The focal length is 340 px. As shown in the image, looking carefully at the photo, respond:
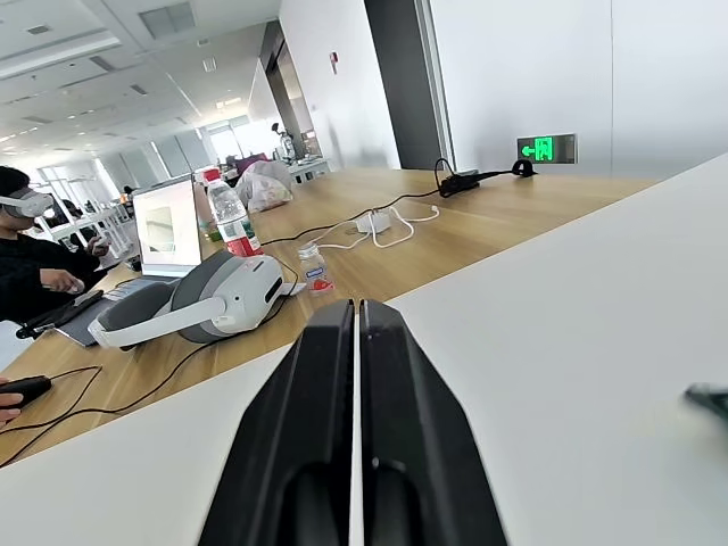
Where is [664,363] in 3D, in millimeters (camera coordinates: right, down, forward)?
(226, 54, 261)

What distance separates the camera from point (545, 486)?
208 millimetres

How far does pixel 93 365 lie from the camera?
1.818ft

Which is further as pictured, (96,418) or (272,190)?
(272,190)

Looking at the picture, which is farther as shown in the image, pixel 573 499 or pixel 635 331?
pixel 635 331

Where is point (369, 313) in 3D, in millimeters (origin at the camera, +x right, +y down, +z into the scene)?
(1, 5, 83)

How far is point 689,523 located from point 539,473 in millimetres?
72

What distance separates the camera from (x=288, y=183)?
1569 mm

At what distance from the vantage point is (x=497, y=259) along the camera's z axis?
48.4 cm

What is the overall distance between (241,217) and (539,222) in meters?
0.54

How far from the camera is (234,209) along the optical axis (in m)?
0.67

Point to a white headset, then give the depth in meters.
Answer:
(193,307), 0.438 meters

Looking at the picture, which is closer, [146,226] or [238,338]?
[238,338]

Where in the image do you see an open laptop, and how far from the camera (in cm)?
[168, 229], 80.1 cm

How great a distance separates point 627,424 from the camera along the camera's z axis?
22.7 centimetres

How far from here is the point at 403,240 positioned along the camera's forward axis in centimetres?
66.4

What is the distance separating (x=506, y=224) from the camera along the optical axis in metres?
0.59

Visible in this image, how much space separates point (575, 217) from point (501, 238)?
0.374 ft

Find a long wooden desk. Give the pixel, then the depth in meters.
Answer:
(478, 216), 0.666 meters

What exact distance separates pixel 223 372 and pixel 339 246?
1.299 ft
